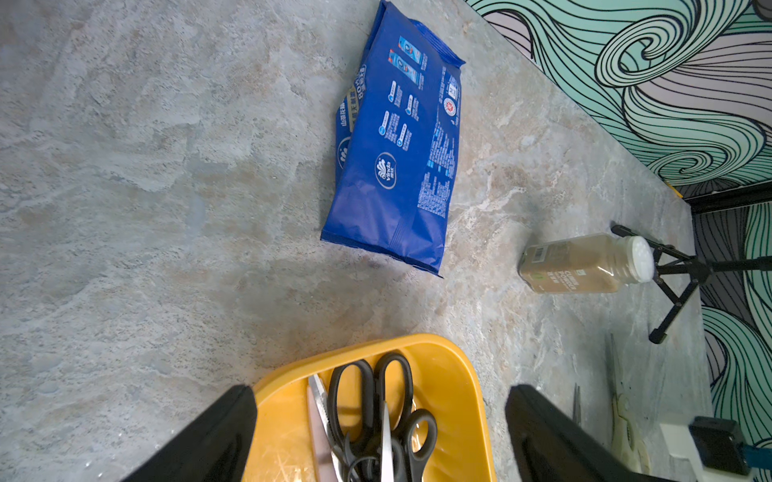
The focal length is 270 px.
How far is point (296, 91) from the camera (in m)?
0.226
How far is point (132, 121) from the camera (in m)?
0.173
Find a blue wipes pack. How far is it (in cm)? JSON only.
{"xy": [395, 163], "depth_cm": 22.2}
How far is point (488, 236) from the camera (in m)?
0.305
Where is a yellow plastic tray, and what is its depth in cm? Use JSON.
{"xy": [446, 384], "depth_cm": 20.1}
